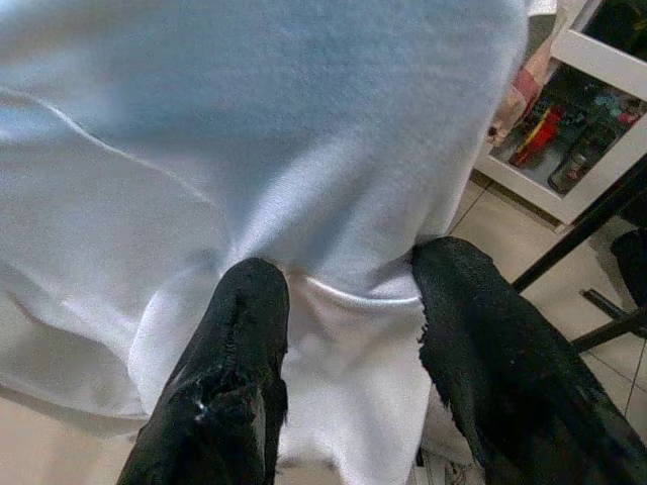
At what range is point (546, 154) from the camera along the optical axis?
95.6 centimetres

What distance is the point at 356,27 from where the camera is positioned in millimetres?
64

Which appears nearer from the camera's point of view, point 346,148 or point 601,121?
point 346,148

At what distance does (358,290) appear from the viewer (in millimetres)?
100

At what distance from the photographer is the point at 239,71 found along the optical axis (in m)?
0.071

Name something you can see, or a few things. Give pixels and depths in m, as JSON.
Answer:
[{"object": "white cloth", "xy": [253, 120], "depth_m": 0.075}]

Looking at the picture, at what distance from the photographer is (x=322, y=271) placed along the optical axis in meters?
0.102

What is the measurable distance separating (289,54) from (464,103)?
3.0 cm

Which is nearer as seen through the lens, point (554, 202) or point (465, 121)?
point (465, 121)

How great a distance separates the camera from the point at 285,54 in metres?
0.068

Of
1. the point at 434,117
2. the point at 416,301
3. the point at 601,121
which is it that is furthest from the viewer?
the point at 601,121

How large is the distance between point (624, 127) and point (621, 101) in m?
0.054

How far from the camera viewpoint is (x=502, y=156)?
1.005 meters

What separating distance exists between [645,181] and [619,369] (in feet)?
1.886

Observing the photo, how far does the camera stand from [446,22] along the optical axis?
0.204 ft

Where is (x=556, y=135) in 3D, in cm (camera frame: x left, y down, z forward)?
(-53.1, -23.1, 92.9)

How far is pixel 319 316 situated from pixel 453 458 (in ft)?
2.552

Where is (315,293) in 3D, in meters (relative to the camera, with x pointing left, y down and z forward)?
(0.002, 0.014, 0.104)
